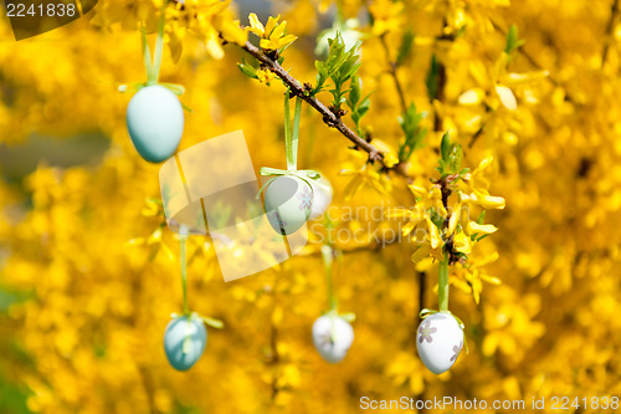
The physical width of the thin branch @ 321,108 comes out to 0.7 centimetres.
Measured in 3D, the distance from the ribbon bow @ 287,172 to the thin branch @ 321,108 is 6.1 centimetres.
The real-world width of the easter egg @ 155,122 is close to 3.9 centimetres.
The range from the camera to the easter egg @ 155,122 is 55.2 centimetres.
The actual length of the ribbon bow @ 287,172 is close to 4.4 centimetres.
